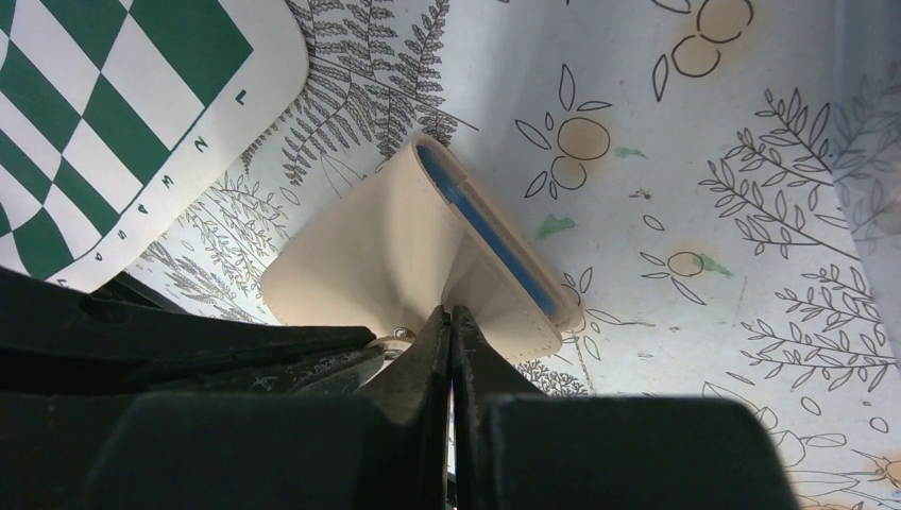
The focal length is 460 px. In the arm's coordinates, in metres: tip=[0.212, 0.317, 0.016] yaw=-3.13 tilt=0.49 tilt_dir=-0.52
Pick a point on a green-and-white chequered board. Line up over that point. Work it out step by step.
Green-and-white chequered board: pixel (123, 68)
Spot straight below the gripper: (469, 291)
Offset right in the image ≈ -0.137 m
Offset up in the image ≈ 0.063 m
Image right, in the arm's axes = (cos(yaw), sin(yaw)) = (cos(-3.13), sin(-3.13)) = (-1.000, -0.012)
Image up, in the arm's axes = (-sin(yaw), cos(yaw)) = (0.012, -1.000)
Move = offset right * image right + offset up * image up = -0.137 * (-1.000, -0.012) + 0.063 * (0.012, -1.000) = (0.138, -0.061) m
Target = tip + move = (0.212, 0.317) + (0.138, -0.061) = (0.350, 0.256) m
Distance to move = sqrt(0.138^2 + (-0.061)^2) = 0.151 m
Lined up before the move (within 0.02 m)? 0.151 >= 0.02, so no
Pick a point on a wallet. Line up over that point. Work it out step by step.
Wallet: pixel (414, 247)
Spot straight below the gripper: (469, 291)
Offset right in the image ≈ -0.013 m
Offset up in the image ≈ 0.023 m
Image right, in the arm's axes = (cos(yaw), sin(yaw)) = (cos(-3.13), sin(-3.13)) = (-1.000, -0.012)
Image up, in the arm's axes = (-sin(yaw), cos(yaw)) = (0.012, -1.000)
Move = offset right * image right + offset up * image up = -0.013 * (-1.000, -0.012) + 0.023 * (0.012, -1.000) = (0.013, -0.023) m
Target = tip + move = (0.212, 0.317) + (0.013, -0.023) = (0.225, 0.294) m
Distance to move = sqrt(0.013^2 + (-0.023)^2) = 0.026 m
Lined up before the move (within 0.02 m)? 0.026 >= 0.02, so no
